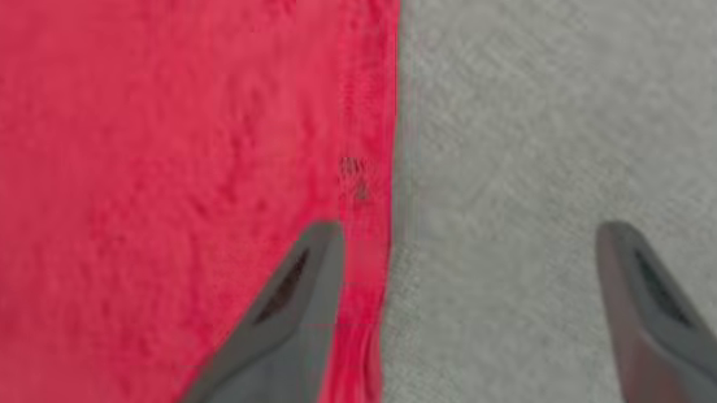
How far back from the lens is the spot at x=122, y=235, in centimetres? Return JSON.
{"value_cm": 20}
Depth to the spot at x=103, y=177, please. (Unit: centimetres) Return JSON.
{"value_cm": 20}
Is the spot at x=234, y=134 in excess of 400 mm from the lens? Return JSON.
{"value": false}
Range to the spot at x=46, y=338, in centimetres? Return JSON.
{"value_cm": 20}
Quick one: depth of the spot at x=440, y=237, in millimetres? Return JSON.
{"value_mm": 193}
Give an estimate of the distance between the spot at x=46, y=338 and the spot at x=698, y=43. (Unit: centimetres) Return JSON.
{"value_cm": 22}
